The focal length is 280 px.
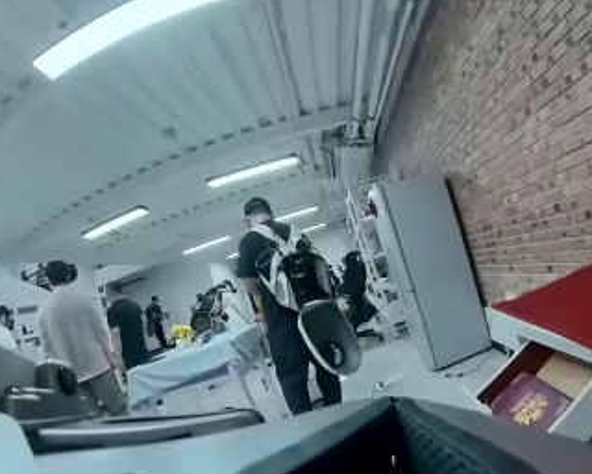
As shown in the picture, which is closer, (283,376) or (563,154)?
(563,154)

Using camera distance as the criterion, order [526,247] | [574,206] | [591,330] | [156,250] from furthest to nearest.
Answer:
1. [156,250]
2. [526,247]
3. [574,206]
4. [591,330]

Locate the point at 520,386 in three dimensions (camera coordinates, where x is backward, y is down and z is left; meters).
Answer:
(-0.532, 0.418, -0.590)

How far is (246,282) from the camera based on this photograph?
1.779 metres

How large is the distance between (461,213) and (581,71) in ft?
4.628

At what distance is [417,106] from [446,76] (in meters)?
0.634

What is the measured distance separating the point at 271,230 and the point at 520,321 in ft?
4.927

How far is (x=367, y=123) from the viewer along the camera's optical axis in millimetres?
3089

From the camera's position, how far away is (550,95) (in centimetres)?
75.4

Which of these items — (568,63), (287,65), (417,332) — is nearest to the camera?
(568,63)

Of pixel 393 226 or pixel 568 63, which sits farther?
pixel 393 226

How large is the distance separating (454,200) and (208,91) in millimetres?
2465

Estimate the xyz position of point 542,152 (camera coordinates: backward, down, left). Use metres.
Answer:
(-0.882, -0.409, -1.034)

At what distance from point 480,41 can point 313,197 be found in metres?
3.626

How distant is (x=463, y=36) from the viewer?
1.221 meters

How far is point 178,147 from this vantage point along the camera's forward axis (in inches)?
136.48

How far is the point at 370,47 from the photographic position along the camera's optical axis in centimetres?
205.3

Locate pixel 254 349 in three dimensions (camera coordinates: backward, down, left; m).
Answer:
(-1.908, 0.755, 0.312)

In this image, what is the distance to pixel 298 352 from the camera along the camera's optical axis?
1678 millimetres

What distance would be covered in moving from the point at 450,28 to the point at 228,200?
4222mm

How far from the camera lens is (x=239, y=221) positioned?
497.0cm

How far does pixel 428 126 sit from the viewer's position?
80.87 inches

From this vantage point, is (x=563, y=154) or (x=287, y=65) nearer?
(x=563, y=154)
